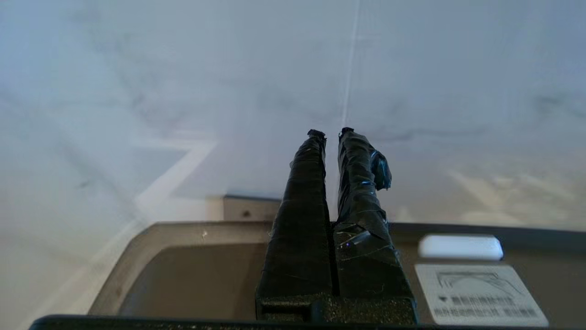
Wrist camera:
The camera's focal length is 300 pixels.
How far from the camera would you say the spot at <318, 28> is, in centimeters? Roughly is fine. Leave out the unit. 29
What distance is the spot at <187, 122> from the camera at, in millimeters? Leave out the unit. 325
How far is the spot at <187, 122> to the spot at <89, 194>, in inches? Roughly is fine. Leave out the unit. 6
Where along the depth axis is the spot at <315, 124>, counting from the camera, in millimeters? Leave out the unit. 324
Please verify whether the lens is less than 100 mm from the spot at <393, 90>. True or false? false
